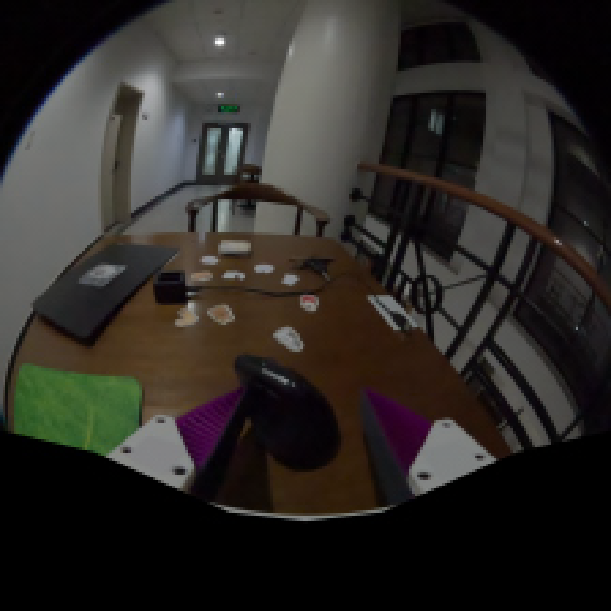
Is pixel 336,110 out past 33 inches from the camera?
yes

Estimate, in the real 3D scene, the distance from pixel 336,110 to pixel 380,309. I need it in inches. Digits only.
53

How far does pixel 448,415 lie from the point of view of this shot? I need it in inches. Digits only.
9

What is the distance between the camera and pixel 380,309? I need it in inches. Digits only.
16

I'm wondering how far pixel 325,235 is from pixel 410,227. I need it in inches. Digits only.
27

